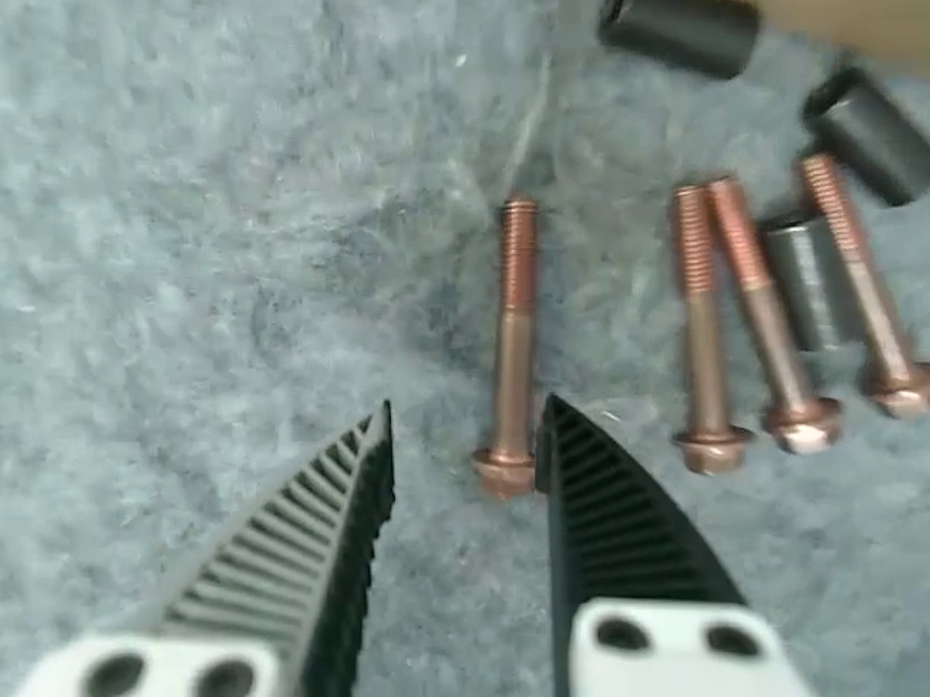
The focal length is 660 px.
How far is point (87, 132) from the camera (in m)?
0.154
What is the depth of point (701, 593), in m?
0.085
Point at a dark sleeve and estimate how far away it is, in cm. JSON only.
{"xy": [807, 283], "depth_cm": 16.4}
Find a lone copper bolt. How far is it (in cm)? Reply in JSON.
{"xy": [512, 334], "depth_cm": 16.0}
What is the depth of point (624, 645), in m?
0.076
